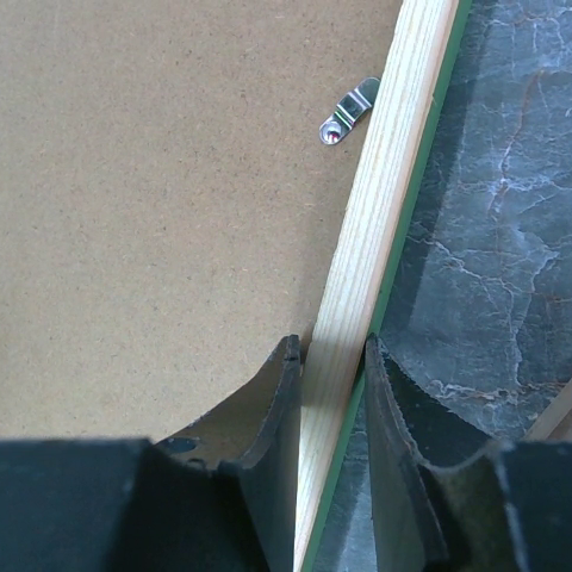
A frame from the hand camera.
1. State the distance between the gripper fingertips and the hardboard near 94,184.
0.101 meters
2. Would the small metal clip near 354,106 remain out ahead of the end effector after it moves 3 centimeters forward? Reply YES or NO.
YES
